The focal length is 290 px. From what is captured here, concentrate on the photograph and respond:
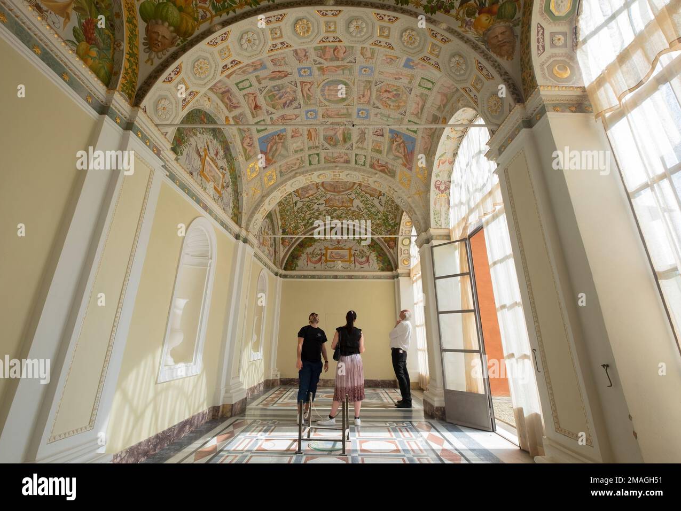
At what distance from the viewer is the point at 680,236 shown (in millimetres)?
2266

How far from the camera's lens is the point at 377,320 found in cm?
1279

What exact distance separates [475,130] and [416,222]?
8.52ft

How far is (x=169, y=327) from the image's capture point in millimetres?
4919

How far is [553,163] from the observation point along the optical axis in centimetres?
320

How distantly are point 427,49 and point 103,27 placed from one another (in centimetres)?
455

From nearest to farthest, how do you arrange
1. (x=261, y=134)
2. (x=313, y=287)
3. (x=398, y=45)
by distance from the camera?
(x=398, y=45) < (x=261, y=134) < (x=313, y=287)

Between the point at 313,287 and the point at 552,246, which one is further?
the point at 313,287

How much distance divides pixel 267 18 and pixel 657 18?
464cm

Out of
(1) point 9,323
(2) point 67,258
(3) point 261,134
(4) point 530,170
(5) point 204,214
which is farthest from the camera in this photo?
(3) point 261,134

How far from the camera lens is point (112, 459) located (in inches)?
135

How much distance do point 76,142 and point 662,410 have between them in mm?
5997

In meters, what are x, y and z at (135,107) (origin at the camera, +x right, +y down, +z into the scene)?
(-2.70, -1.96, 3.87)

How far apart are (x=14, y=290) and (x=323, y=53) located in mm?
5686

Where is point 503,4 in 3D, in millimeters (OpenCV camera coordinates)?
(2212, -3409, 3940)

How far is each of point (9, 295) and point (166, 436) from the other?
3425 mm

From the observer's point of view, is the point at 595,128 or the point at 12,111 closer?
the point at 12,111

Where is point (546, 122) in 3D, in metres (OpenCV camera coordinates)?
(2.38, -1.53, 3.34)

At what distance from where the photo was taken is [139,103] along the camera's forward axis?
391 centimetres

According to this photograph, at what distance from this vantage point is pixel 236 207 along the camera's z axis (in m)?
7.75

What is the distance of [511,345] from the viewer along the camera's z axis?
4455mm

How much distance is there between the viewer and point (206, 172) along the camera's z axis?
6.17 metres

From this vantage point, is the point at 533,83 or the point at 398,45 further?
the point at 398,45
